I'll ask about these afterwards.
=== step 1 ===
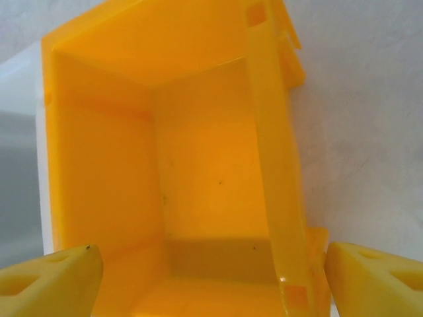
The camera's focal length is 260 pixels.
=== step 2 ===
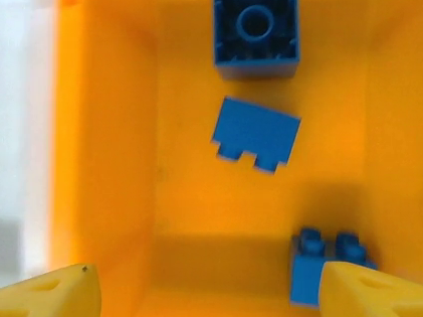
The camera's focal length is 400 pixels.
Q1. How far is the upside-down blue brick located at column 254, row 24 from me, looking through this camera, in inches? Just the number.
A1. 6.0

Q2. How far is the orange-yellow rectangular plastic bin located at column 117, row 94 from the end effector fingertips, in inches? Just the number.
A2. 3.2

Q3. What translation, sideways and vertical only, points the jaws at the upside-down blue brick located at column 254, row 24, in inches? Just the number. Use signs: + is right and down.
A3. [+0.7, -1.7]

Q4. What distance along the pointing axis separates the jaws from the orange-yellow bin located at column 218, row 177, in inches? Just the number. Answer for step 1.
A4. 3.2

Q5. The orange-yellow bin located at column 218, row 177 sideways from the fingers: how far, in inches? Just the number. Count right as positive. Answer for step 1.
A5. +0.2

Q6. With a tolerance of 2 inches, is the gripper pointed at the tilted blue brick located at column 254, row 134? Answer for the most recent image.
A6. Yes

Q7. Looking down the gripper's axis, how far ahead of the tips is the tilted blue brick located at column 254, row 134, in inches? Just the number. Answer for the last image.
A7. 2.8

